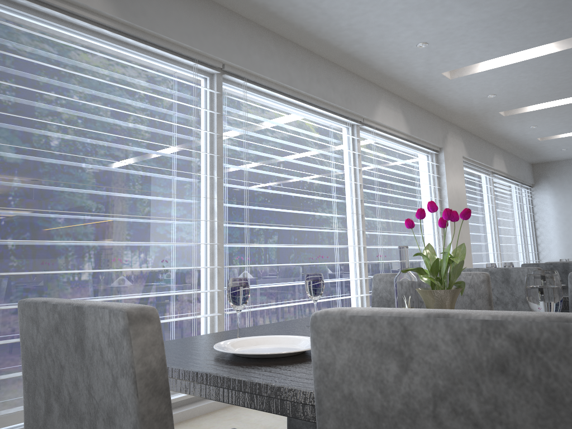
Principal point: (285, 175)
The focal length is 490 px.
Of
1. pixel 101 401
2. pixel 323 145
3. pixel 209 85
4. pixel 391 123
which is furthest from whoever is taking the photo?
pixel 391 123

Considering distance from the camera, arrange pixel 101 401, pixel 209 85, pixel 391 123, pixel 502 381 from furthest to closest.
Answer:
pixel 391 123
pixel 209 85
pixel 101 401
pixel 502 381

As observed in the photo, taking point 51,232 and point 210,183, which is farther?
point 210,183

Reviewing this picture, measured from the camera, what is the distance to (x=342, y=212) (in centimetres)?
435

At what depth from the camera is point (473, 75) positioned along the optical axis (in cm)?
466

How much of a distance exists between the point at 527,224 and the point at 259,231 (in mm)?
7204

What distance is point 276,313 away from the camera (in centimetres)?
352

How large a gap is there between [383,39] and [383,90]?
112 cm

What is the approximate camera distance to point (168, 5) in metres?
2.92

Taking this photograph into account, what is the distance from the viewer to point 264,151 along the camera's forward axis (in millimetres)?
3662

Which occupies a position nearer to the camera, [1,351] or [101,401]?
[101,401]

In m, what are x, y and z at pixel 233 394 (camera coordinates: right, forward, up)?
(-0.09, 0.81, -0.36)

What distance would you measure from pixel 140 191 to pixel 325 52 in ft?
6.68

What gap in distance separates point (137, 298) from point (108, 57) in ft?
4.29

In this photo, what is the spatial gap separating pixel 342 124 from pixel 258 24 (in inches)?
53.0

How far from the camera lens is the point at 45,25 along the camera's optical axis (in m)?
2.49

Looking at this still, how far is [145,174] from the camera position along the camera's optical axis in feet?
9.29

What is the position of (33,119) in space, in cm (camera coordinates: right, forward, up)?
(-117, 228, 26)

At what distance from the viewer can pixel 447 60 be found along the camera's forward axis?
4.29 m

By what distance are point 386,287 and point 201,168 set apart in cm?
183

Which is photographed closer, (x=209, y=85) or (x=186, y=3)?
(x=186, y=3)

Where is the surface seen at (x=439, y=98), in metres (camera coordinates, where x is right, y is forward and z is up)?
(1.64, 5.29, 0.83)

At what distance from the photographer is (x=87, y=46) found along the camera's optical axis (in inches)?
105
